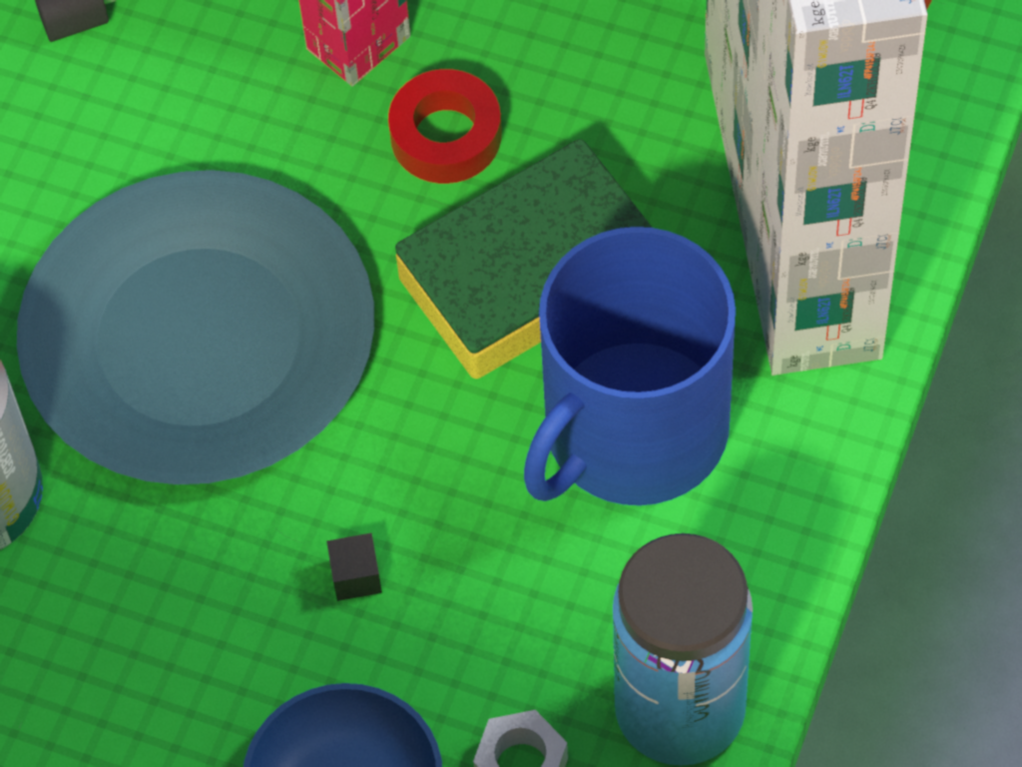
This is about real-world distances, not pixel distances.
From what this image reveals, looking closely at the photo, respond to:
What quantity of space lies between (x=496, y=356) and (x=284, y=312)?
0.370ft

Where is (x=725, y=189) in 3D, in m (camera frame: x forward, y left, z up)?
(1.726, -0.110, 0.100)

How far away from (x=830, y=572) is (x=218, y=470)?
0.303 m

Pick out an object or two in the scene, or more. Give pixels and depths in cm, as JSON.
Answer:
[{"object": "jar", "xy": [681, 648], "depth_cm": 146.0}]

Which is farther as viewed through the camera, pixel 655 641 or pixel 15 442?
pixel 15 442

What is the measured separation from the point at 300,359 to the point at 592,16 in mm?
254

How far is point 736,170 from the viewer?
1.698 meters

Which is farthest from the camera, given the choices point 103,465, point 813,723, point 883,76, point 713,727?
point 813,723

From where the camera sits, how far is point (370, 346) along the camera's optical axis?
1.671 meters

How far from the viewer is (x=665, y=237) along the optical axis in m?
1.584

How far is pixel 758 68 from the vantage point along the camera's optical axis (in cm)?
154.9

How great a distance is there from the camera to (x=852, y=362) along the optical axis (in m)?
1.674

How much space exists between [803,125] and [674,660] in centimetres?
24.1

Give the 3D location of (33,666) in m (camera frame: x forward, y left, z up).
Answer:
(1.615, 0.230, -0.136)

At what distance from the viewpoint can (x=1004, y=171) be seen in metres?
1.744

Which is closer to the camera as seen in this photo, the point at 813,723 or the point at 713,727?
the point at 713,727

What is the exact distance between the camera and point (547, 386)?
1.599m

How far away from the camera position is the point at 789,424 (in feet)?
5.450
